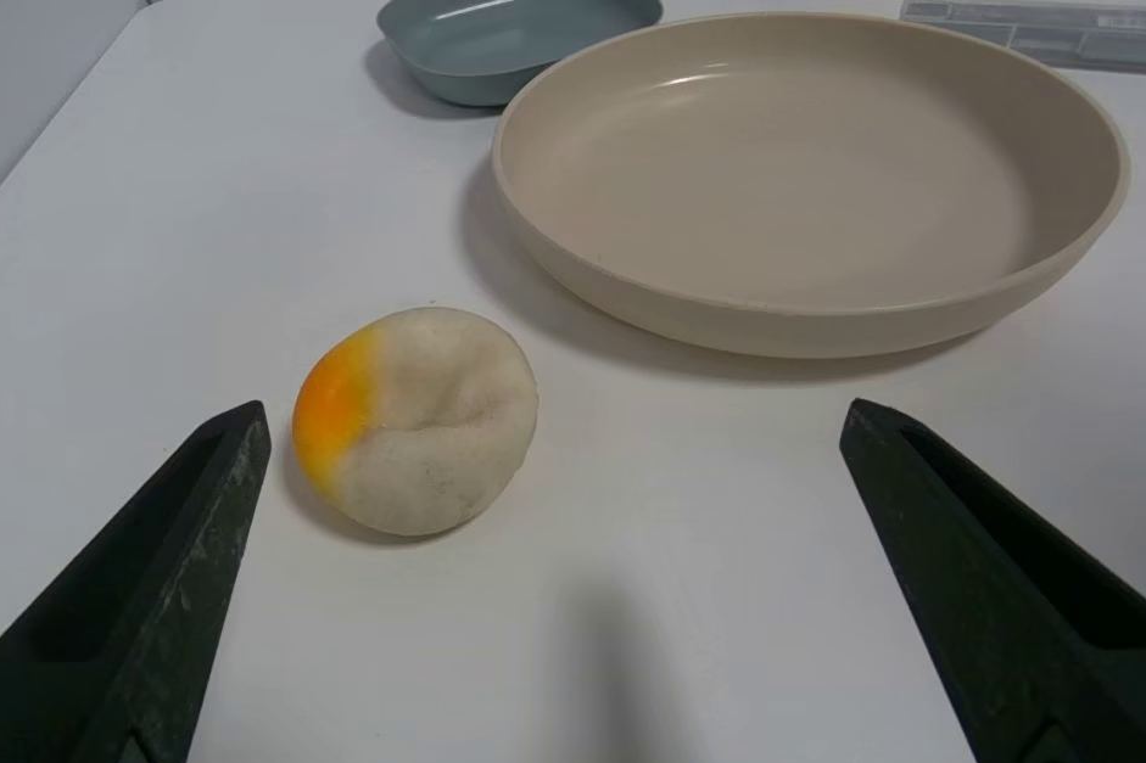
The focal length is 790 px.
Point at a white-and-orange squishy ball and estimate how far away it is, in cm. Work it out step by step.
Pixel: (417, 419)
Opposite edges: (339, 512), (496, 324)
Size in the image = √((496 - 339)² + (512 - 324)²) = 245 px
True size ≈ 6.7 cm
Distance = focal length × true size / size in the image = 790 × 6.7 / 245 = 21.6 cm
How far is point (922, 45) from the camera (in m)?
0.322
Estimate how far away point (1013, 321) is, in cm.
25.1
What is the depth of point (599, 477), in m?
0.228
